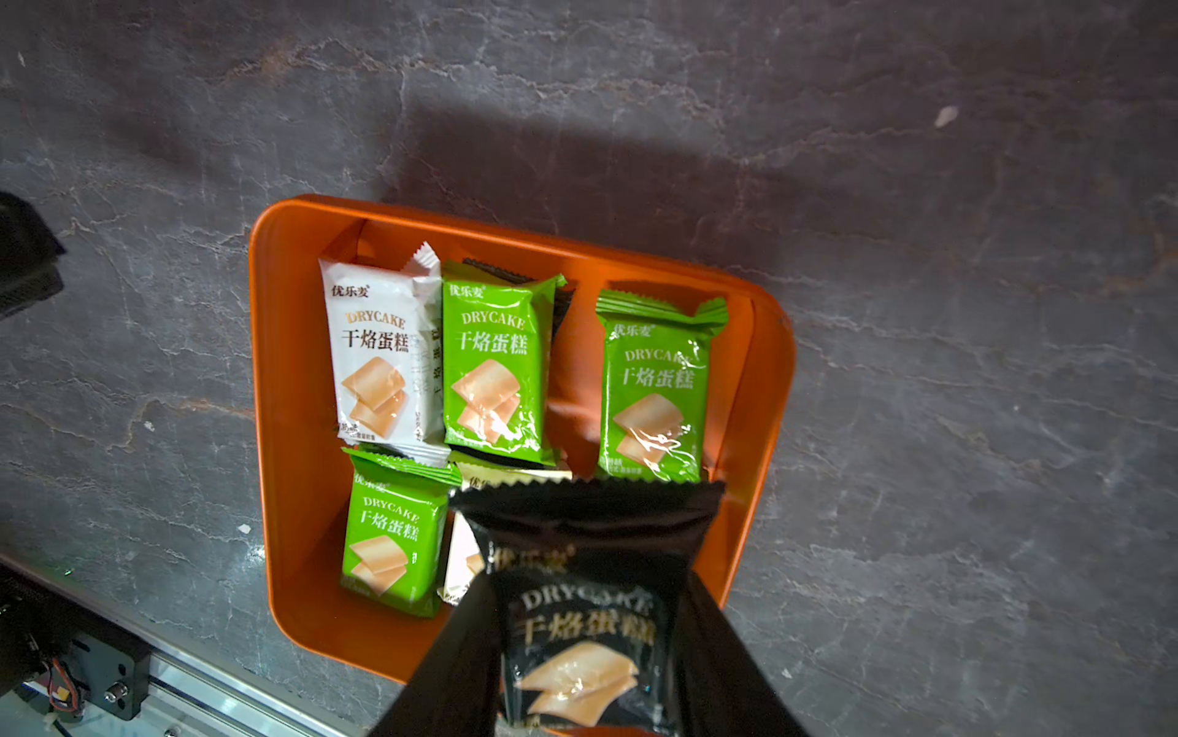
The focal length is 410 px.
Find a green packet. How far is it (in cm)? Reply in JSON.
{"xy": [497, 315], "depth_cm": 16.7}
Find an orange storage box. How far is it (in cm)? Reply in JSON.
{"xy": [341, 625], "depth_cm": 19.8}
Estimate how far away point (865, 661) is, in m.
0.210
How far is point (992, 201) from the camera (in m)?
0.153
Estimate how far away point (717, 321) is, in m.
0.168
